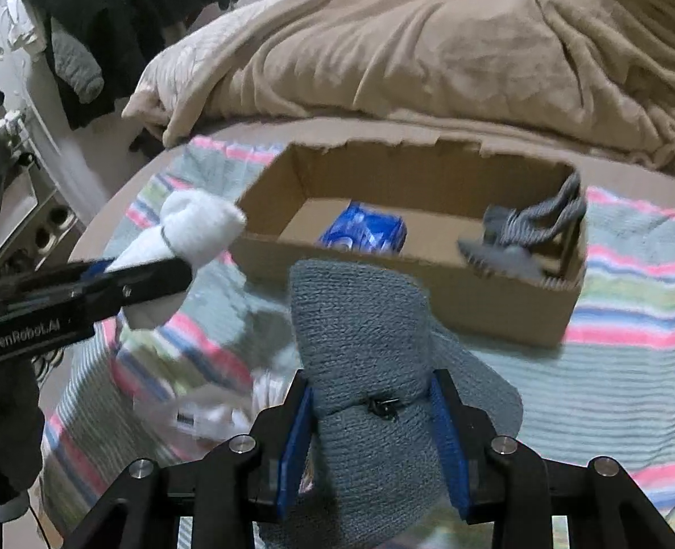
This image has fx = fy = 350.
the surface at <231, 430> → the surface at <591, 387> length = 21 centimeters
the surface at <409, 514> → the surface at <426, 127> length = 48 centimeters
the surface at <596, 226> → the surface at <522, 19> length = 31 centimeters
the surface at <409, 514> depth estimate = 9 centimeters
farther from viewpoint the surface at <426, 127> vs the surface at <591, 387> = The surface at <426, 127>
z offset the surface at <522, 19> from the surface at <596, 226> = 8 centimeters
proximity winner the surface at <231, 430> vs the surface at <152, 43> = The surface at <231, 430>
